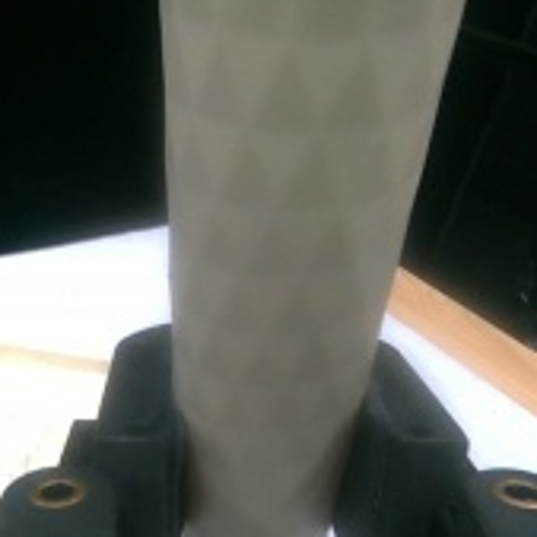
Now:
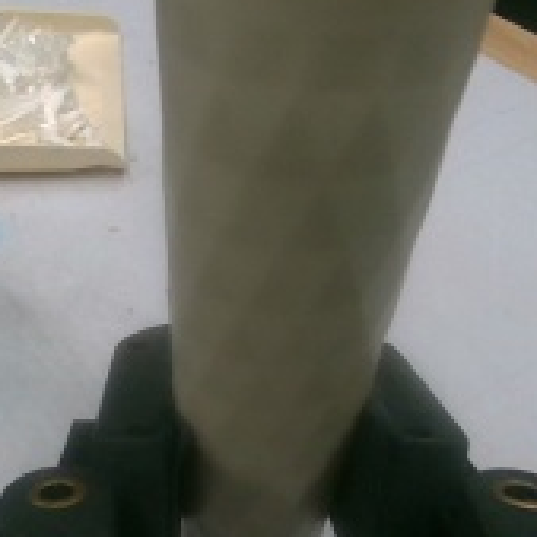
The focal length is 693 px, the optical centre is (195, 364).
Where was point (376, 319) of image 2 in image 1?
on the gripper
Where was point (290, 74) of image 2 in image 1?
moved
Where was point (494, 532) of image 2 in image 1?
on the gripper
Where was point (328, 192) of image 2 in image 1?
moved
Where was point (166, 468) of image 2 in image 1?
on the gripper
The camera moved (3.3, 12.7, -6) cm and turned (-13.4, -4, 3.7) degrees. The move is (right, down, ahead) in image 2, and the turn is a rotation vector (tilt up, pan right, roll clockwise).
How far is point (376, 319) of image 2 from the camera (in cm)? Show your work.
In image 1: it moves with the camera, so can't triangulate
Depth ≈ 7.5 cm
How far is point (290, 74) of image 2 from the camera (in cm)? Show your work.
In image 1: it moved, so can't triangulate
Depth ≈ 5.4 cm
